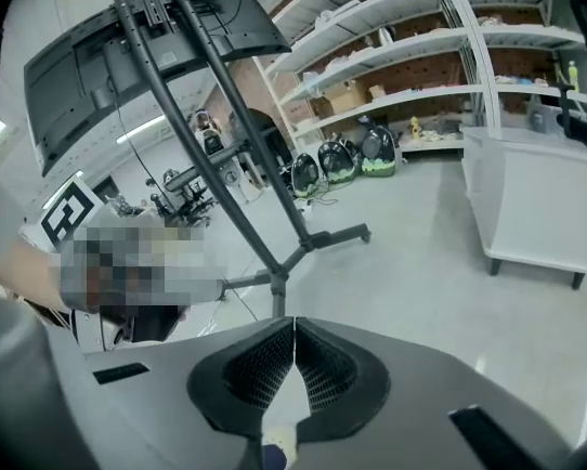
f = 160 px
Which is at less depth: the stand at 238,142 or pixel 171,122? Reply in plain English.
Pixel 171,122, by the look of it.
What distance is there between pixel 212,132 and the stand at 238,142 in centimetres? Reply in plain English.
~193.1 centimetres
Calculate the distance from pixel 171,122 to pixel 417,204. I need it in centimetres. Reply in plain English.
Just about 119.6 centimetres.
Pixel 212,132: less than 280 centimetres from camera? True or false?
True
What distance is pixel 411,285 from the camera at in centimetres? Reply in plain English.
50.3 centimetres or so.
